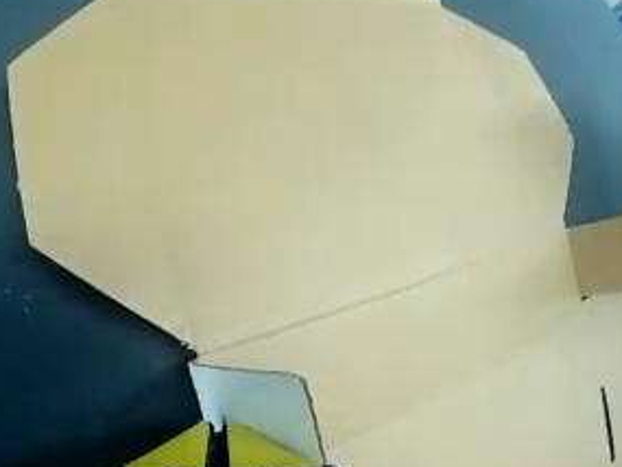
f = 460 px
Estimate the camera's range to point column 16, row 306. approximately 10.5 cm
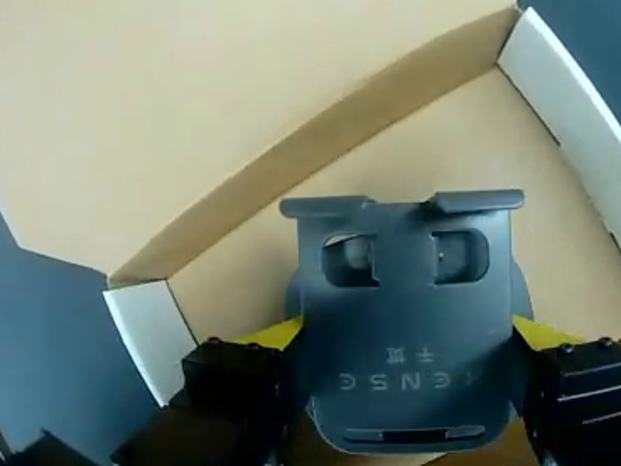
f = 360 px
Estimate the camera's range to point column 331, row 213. approximately 9.6 cm
